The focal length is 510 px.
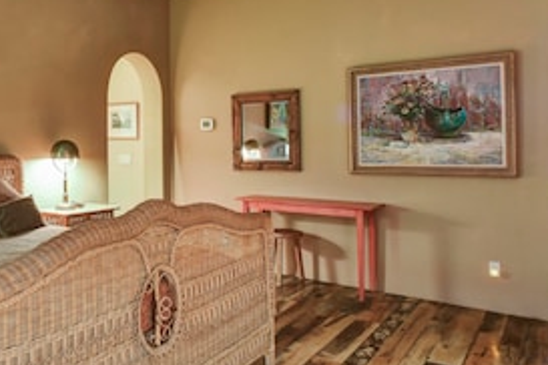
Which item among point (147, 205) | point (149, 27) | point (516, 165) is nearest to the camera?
point (147, 205)

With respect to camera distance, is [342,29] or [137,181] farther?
[137,181]

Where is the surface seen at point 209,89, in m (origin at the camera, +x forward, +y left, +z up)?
(5.60, 0.74, 1.03)

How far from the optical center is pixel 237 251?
271cm

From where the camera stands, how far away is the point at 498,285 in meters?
4.69

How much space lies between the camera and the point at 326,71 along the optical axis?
16.7ft

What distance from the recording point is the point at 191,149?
5.75 metres

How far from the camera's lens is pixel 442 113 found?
471cm

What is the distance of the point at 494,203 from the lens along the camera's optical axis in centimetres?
466

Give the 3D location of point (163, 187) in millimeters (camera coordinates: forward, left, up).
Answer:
(5749, 1283, -52)

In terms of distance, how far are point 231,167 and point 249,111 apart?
63cm

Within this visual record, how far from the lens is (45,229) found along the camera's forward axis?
10.8ft

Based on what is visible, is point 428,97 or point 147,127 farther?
point 147,127

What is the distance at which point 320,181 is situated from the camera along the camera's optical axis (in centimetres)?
520

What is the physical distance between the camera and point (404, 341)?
3.87m

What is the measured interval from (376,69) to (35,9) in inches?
118

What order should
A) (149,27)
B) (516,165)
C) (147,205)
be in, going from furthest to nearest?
(149,27)
(516,165)
(147,205)

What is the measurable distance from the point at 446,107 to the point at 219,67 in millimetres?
2172

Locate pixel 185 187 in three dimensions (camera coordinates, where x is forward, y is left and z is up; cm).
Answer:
(584, 104, -5)

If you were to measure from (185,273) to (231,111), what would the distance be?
136 inches

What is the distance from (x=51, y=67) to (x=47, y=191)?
110 centimetres

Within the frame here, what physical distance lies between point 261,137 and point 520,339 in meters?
2.59
